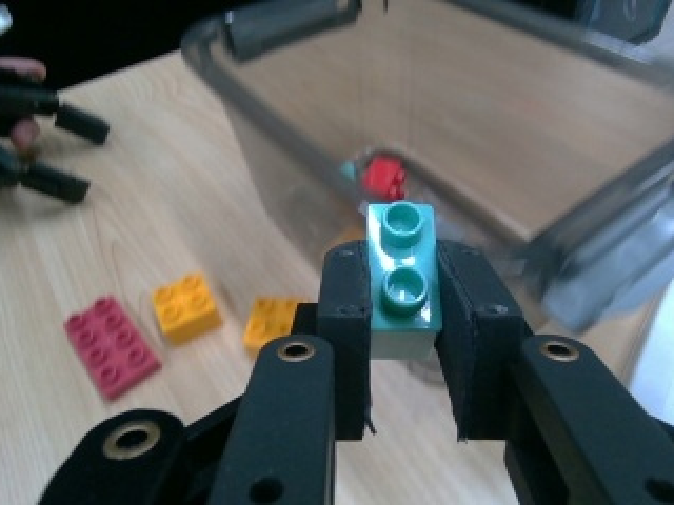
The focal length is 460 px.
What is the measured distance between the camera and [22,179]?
337mm

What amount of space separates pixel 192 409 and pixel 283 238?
4.99 inches

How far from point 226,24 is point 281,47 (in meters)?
0.038

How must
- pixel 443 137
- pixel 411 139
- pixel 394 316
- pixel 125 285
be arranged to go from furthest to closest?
1. pixel 411 139
2. pixel 443 137
3. pixel 125 285
4. pixel 394 316

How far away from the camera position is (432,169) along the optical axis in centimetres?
35.6

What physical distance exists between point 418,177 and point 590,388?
0.304 m

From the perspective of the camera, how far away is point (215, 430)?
0.219 feet

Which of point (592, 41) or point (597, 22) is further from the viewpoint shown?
point (597, 22)

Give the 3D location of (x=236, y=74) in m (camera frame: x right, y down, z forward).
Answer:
(-0.061, -0.109, 0.284)

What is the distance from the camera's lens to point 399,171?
30.6cm

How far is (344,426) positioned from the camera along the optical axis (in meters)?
0.079

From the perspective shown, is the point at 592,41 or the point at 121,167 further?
the point at 121,167

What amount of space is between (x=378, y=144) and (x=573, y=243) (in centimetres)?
25.7

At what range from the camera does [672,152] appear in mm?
156

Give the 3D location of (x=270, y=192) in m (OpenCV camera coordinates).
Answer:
(-0.041, -0.038, 0.292)

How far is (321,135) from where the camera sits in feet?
1.144

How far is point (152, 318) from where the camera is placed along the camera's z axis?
0.289 meters

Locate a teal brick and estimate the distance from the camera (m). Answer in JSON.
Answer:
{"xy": [401, 283], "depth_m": 0.095}
